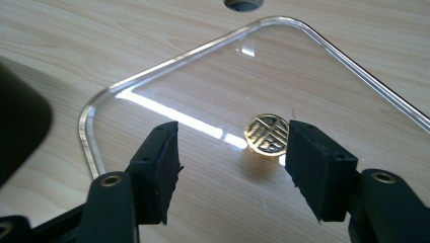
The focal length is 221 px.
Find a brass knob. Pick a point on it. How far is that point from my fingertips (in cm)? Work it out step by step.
Where the fingertips would meet: at (232, 138), depth ~ 11.2 cm
Brass knob: at (266, 133), depth ~ 15.6 cm
Forward = object depth - fingertip depth = 15.6 - 11.2 = 4.4 cm
Right of the fingertips ~ 2.8 cm
Down from the fingertips ~ 0.0 cm
Straight-line distance = sqrt(forward**2 + right**2 + down**2) = sqrt(4.4**2 + 2.8**2 + 0.0**2) = 5.2 cm
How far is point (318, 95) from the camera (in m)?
0.199
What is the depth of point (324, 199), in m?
0.071
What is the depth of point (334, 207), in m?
0.071
